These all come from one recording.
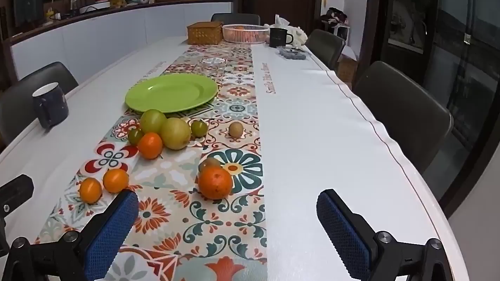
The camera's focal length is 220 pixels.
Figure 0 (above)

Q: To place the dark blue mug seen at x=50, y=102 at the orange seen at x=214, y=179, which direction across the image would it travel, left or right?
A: right
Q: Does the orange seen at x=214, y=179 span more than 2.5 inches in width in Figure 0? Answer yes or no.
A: No.
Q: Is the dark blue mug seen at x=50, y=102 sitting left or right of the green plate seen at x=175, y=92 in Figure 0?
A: left
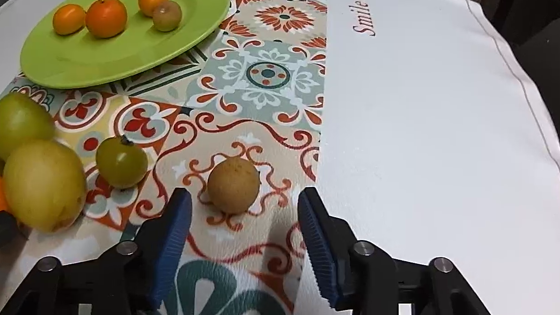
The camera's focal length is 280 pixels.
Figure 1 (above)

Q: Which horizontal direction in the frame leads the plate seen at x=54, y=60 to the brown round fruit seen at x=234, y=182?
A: right
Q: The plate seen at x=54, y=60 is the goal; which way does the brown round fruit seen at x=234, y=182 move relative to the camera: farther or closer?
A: farther
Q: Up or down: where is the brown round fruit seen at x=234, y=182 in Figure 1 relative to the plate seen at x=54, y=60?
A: down
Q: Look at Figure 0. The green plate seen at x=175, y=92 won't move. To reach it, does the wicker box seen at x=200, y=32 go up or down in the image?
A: down
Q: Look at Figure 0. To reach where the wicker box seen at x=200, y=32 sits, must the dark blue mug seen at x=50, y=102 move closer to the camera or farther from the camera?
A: farther
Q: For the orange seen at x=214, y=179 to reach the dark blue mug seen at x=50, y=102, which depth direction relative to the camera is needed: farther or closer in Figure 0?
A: farther
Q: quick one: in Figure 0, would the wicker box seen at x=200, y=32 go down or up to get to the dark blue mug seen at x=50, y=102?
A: down
